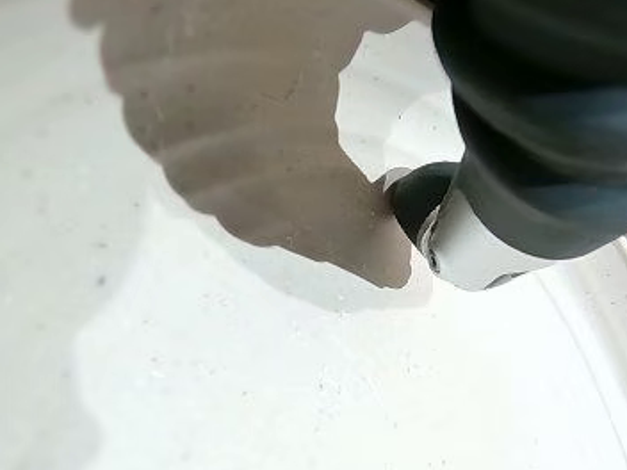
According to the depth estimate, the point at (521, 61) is 2.5 inches from the camera.
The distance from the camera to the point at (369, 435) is 4.3 inches.
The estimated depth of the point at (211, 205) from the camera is 4.0 inches.
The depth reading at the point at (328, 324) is 4.3 inches.
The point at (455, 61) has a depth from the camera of 2.8 inches.
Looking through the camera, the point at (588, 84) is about 2.4 inches away.
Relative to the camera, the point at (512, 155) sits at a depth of 3.0 inches.
